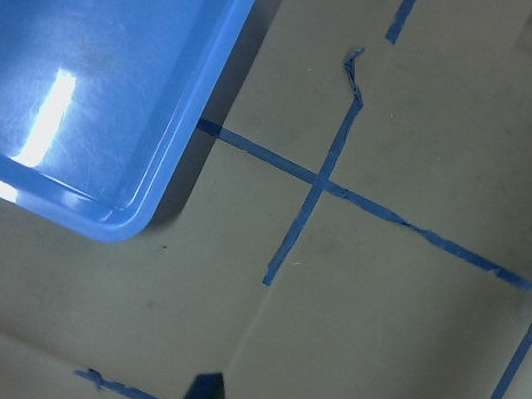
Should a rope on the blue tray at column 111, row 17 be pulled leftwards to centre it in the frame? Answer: No.
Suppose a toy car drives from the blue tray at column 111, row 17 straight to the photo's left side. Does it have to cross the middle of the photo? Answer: No.
